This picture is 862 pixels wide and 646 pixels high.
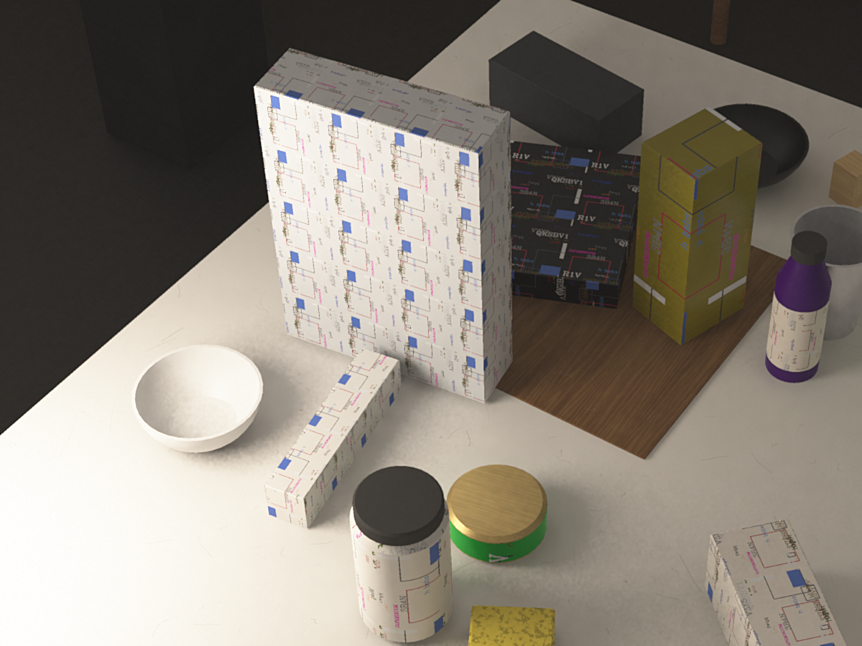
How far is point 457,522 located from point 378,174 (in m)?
0.295

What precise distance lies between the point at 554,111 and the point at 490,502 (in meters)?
0.518

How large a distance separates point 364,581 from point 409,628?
0.057m

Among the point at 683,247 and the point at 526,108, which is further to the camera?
the point at 526,108

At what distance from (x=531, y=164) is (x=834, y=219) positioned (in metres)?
0.319

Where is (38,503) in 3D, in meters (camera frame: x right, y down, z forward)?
(-0.342, 0.157, 1.575)

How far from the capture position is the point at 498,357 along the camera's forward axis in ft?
5.342

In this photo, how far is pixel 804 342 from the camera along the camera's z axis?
1.604m

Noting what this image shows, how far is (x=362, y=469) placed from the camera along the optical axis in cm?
158.8

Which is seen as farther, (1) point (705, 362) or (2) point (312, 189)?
(1) point (705, 362)

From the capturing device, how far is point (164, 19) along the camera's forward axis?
2.815m

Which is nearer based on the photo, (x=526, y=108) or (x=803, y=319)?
(x=803, y=319)

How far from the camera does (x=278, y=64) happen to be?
1519 mm

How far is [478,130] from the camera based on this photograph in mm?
1446

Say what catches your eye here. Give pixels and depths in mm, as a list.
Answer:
- jar (402, 553): 1370 mm
- can (497, 513): 1503 mm

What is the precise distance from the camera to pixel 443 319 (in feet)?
5.191

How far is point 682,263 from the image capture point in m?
1.609

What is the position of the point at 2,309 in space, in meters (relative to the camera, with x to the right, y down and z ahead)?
(-0.667, -0.021, 2.817)
